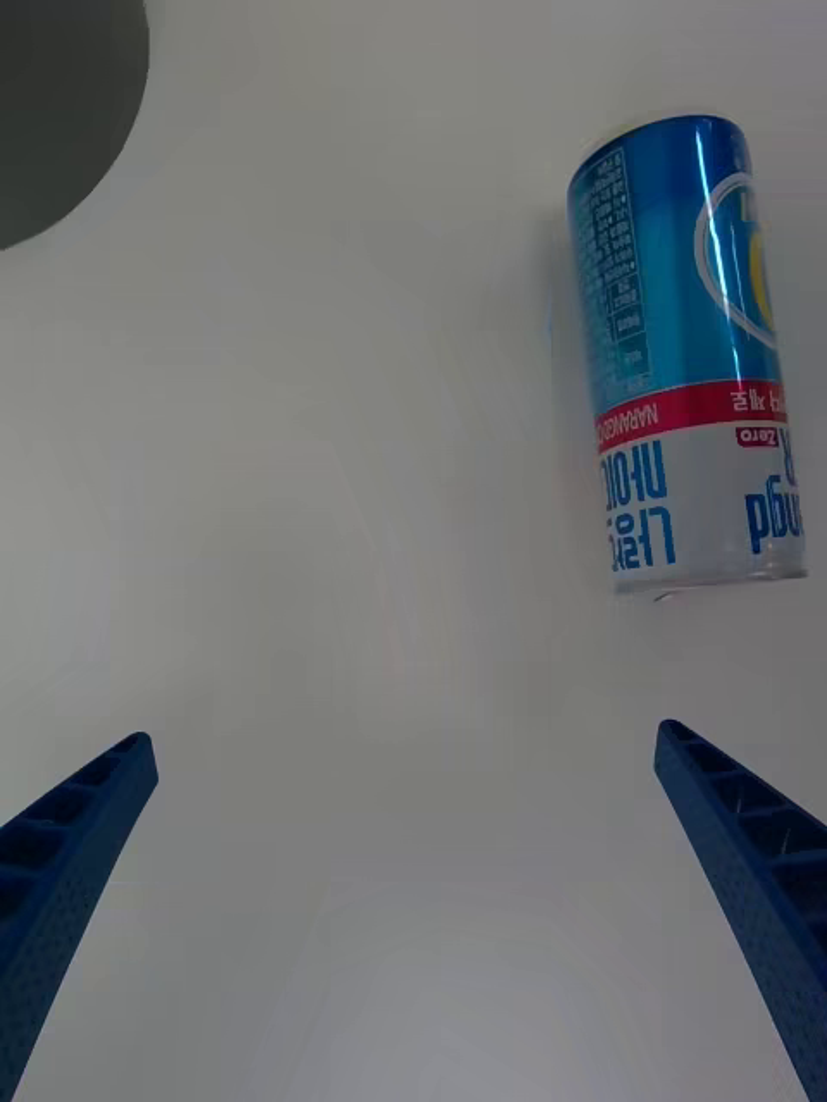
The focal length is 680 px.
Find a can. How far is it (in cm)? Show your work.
Pixel: (691, 355)
Opposite edges: (654, 123), (712, 585)
Size in pixels = √((712 − 654)² + (585 − 123)²) = 466 px
True size ≈ 12.8 cm
Depth = focal length × true size / size in pixels = 680 × 12.8 / 466 = 18.7 cm
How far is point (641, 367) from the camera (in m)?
0.18
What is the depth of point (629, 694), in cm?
21.4
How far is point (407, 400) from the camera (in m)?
0.24
